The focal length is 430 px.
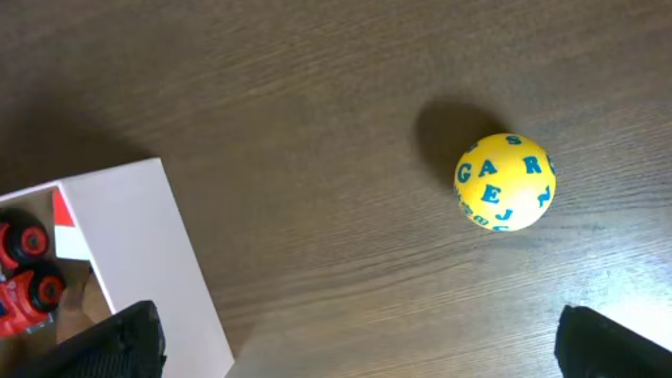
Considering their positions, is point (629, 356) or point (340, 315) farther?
point (340, 315)

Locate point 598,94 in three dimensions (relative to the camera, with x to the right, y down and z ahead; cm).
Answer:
(19.3, -6.9, 29.5)

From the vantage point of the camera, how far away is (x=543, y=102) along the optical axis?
30.1 centimetres

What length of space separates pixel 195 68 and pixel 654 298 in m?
0.401

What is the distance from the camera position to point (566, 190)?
12.24 inches

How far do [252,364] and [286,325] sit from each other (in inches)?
1.92

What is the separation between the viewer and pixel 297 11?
1.028 feet

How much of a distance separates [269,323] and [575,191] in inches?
10.54

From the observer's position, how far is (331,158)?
331 millimetres

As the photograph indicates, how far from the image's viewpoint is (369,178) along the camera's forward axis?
33.0 cm

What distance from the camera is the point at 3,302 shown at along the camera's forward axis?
328 mm

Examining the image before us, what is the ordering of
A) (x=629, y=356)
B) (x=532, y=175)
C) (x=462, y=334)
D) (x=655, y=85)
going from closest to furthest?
(x=629, y=356)
(x=532, y=175)
(x=655, y=85)
(x=462, y=334)

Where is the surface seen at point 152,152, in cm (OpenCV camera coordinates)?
(-14.7, -3.0, 35.1)

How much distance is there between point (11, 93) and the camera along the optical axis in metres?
0.358

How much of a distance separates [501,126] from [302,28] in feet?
0.546

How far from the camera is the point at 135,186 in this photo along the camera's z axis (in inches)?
12.21

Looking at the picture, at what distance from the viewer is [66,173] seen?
1.196 feet

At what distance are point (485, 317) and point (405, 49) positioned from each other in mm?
221

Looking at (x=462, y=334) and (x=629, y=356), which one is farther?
(x=462, y=334)

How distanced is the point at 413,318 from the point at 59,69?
34.9cm

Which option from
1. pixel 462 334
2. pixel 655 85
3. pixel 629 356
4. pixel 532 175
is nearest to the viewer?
pixel 629 356

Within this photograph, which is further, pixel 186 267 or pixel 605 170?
pixel 186 267

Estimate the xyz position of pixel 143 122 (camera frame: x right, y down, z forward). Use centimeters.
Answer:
(-15.3, -5.4, 34.7)
